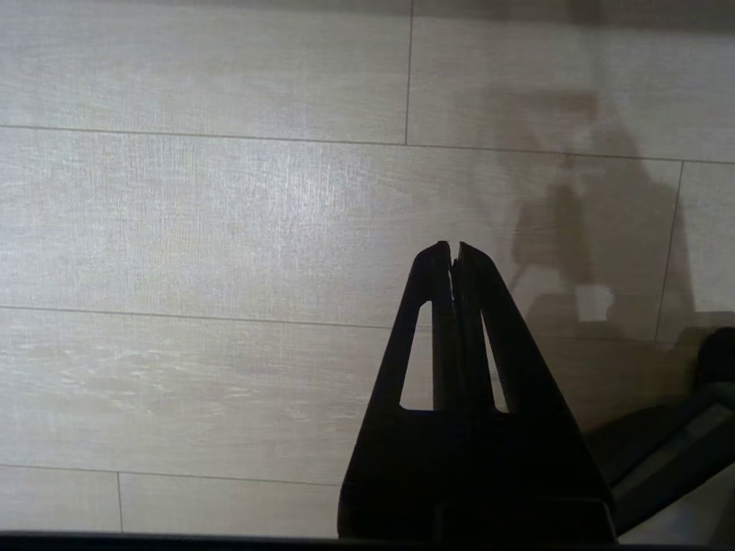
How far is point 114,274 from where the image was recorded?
22.95 inches

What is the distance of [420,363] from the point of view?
1.823 ft

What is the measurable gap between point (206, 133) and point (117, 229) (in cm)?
14.5

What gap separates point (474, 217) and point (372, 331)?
167 millimetres

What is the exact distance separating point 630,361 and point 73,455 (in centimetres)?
66.0

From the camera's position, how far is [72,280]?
59.0 centimetres

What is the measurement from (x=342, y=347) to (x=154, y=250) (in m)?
0.23

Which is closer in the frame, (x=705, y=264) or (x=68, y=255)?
(x=705, y=264)

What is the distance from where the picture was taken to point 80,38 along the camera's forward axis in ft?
1.77

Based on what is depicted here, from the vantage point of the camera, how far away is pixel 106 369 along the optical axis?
0.61 m

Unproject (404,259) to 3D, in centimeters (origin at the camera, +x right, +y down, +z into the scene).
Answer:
(4.1, -1.8, 54.5)

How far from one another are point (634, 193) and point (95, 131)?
568 mm

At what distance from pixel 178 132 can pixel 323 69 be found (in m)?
0.17

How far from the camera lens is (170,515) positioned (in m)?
0.63

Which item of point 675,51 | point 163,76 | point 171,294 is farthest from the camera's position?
point 171,294

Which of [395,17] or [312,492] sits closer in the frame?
[395,17]

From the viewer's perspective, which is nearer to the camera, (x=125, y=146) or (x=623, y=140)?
(x=623, y=140)

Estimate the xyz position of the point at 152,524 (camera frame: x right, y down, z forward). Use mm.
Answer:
(-260, 303, 635)

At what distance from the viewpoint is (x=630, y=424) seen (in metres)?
0.55

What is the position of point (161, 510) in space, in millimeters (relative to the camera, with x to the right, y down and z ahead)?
(-248, 285, 633)

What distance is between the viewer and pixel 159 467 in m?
0.62

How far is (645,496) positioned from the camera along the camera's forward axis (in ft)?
1.10

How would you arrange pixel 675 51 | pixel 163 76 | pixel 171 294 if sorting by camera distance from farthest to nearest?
pixel 171 294 > pixel 163 76 > pixel 675 51
